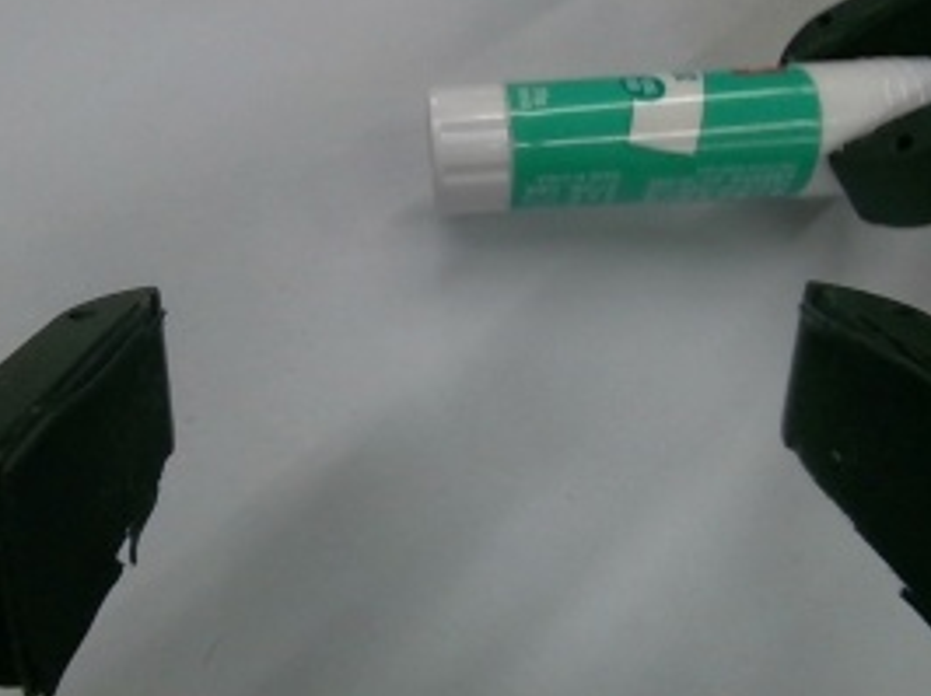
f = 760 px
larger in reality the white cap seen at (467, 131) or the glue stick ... The glue stick
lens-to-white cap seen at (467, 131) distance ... 5.7 inches
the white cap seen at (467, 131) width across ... 0.6 inches
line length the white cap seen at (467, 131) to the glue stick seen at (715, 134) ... 1.8 inches
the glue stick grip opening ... 0.9 inches
